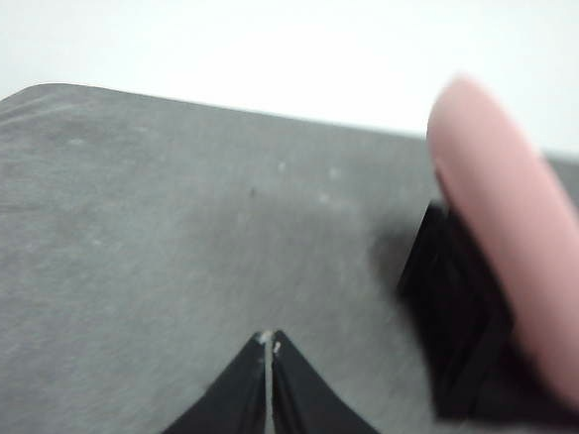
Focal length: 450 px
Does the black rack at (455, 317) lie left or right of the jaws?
Right
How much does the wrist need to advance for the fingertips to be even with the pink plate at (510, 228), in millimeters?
Approx. 78 millimeters
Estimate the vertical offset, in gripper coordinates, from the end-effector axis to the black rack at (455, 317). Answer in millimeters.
67 millimeters down
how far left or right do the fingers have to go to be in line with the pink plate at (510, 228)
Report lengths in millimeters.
102 millimeters to the right
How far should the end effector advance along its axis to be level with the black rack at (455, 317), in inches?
Approx. 5.1 inches
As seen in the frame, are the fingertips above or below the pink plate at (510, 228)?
Below
